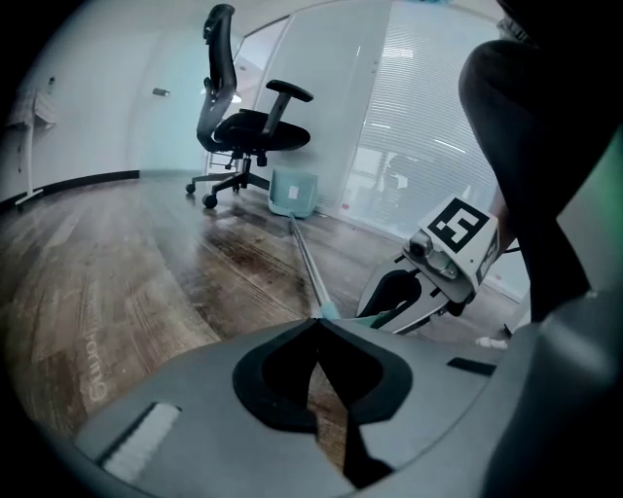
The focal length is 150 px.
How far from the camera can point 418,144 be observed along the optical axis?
67.4 centimetres

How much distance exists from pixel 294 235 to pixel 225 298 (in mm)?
336

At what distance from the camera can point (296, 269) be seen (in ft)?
1.063

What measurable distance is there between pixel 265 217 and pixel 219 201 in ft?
1.102

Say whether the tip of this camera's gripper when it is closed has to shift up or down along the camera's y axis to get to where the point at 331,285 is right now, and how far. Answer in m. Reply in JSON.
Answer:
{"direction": "down", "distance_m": 0.028}

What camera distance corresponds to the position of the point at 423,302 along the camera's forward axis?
0.124 meters

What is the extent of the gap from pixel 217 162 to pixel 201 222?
2.378 meters

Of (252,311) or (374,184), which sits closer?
(252,311)

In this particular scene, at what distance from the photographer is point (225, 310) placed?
0.182m

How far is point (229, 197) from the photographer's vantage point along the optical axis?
827 millimetres

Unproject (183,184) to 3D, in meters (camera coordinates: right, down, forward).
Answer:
(-1.141, -0.553, 0.978)

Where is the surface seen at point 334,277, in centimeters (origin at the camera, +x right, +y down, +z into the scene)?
(4.7, 7.1, 33.4)

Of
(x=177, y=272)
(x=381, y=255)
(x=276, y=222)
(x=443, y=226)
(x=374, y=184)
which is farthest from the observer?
(x=374, y=184)

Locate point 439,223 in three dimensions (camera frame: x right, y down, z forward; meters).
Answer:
(0.137, -0.026, 0.131)

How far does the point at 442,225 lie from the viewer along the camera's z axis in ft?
0.419

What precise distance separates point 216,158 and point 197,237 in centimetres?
251.7

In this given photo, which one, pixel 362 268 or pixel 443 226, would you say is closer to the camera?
pixel 443 226

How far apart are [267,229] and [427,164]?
38.27 inches

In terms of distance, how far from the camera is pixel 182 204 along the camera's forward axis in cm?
54.6

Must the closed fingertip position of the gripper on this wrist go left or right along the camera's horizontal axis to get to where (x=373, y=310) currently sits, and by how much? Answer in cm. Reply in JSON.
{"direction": "right", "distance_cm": 6.6}

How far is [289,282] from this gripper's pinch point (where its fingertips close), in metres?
0.179

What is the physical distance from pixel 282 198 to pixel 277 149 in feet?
1.205

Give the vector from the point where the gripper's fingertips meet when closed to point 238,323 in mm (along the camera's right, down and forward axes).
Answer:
(-108, 49, 62)

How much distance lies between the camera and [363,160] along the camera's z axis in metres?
0.852

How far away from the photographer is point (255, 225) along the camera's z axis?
1.697 feet

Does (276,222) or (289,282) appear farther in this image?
(276,222)

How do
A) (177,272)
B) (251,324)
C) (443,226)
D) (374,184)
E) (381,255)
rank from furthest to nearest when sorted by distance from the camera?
(374,184), (381,255), (177,272), (251,324), (443,226)
